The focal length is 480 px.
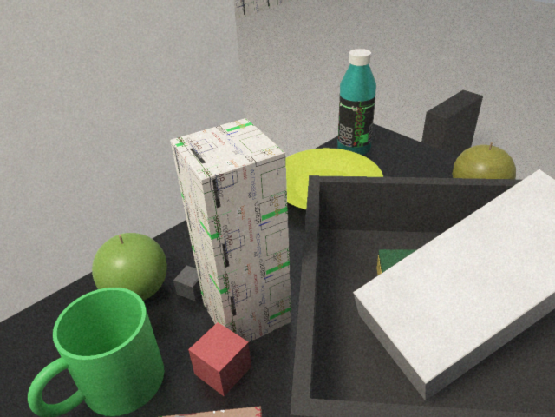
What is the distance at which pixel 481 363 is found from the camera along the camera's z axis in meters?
0.439

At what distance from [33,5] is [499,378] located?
31.02 inches

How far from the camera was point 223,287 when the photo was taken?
0.411 meters

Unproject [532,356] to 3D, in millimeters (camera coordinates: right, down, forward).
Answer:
(238, 138, 443)

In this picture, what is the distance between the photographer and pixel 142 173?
0.989 m

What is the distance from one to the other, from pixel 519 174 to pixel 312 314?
196.8 cm

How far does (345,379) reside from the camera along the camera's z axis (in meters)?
0.433

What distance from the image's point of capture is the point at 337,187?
0.558 m

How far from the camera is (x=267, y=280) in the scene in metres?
0.435

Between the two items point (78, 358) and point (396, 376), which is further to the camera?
point (396, 376)

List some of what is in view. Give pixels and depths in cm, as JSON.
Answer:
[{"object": "mug", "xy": [112, 371], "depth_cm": 38.1}, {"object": "box", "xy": [238, 225], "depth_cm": 38.2}, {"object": "cube", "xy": [188, 283], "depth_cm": 50.5}, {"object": "bottle", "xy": [356, 104], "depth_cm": 68.9}]

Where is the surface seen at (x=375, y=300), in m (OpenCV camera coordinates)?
(0.087, 0.082, 0.424)

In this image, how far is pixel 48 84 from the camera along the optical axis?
0.784 m

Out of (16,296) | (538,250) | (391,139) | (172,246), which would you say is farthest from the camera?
(16,296)

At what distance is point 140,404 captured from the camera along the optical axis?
1.381 ft

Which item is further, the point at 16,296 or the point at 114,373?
the point at 16,296

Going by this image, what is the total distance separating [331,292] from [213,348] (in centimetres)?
15.2

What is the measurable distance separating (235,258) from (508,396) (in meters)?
0.266
